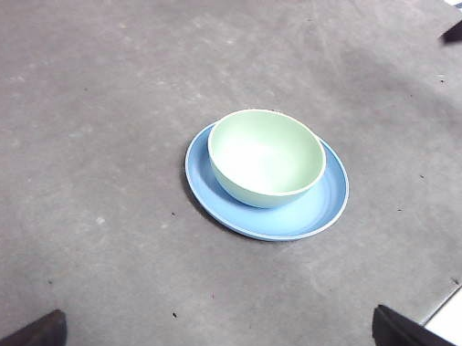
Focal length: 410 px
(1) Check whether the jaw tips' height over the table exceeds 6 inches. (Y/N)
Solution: Y
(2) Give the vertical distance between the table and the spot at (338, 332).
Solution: around 0.0 inches
